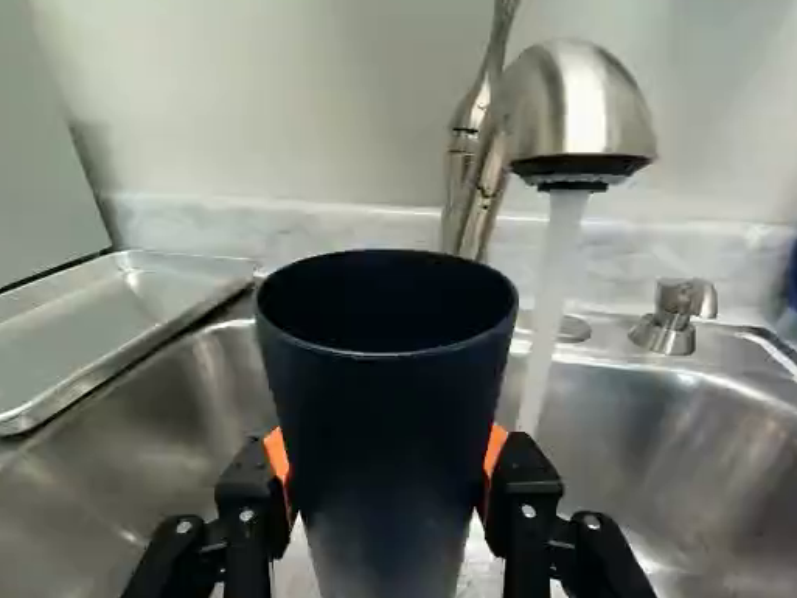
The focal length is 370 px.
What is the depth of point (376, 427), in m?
0.086
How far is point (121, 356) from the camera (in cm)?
29.4
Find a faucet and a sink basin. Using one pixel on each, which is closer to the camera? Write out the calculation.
Faucet: pixel (665, 331), depth ≈ 33.4 cm
Sink basin: pixel (723, 454), depth ≈ 29.7 cm
Compare the depths: 29.7 < 33.4
Closer: sink basin
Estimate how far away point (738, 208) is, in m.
0.369
